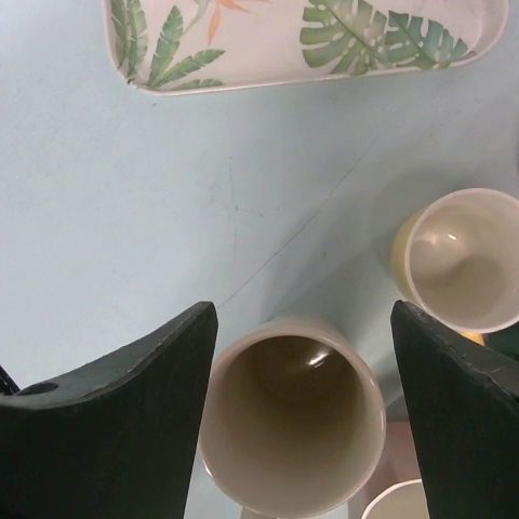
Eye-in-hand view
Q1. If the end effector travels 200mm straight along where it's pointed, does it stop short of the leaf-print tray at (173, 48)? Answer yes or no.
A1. Yes

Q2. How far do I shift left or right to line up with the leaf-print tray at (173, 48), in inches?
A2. 4.2in to the left

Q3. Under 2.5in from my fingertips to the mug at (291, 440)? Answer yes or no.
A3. No

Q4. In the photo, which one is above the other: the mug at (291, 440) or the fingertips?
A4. The fingertips

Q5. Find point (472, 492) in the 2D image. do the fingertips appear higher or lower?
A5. Higher

